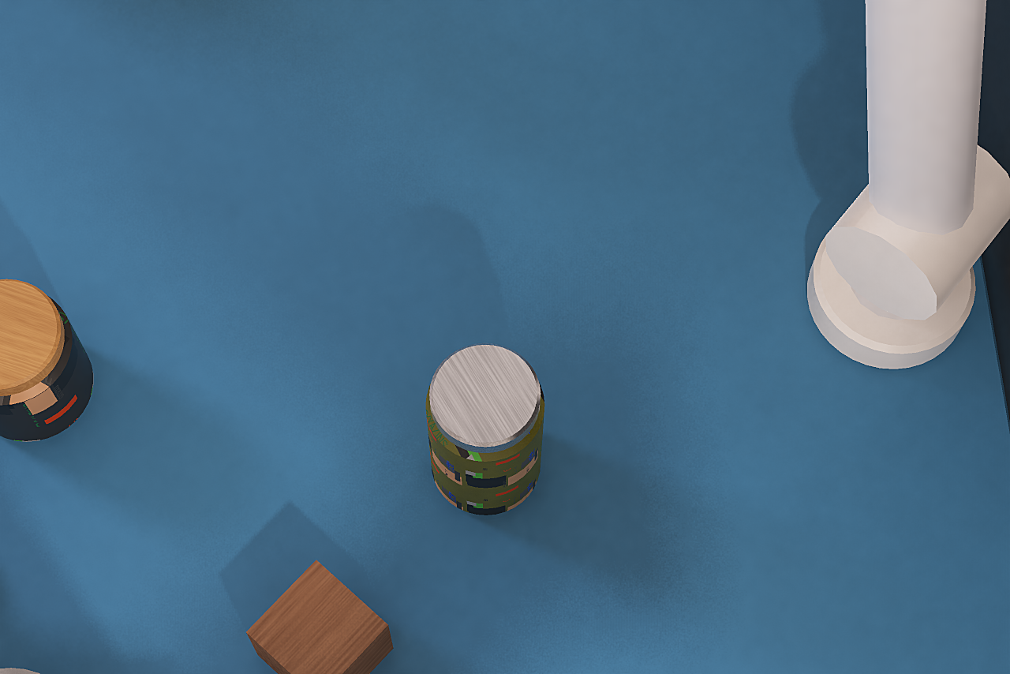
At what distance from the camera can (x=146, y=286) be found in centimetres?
126.9

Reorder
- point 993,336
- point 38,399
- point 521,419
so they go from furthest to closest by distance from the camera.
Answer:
point 993,336 → point 38,399 → point 521,419

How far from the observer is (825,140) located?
131.6 cm

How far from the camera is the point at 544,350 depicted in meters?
1.253

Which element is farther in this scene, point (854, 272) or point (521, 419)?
point (854, 272)

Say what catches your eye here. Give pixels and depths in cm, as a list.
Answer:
- jar [485, 428]: 108.9 cm

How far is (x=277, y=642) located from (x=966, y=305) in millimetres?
501

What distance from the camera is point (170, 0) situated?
1.358 m

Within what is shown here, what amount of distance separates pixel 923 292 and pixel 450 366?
29.2cm

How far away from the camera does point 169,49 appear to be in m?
1.342

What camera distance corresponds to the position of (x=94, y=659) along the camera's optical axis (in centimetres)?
117.0

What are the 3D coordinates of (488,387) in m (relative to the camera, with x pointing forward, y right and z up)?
(1.099, -0.010, -0.030)

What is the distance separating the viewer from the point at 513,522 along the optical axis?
1.206 m

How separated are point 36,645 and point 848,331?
0.561 metres

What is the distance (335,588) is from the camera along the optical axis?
3.694 ft

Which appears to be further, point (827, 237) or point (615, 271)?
point (615, 271)

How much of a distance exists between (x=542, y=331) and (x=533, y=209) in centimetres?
9.3

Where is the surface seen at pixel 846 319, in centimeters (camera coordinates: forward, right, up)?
(122.5, 22.5, 1.2)
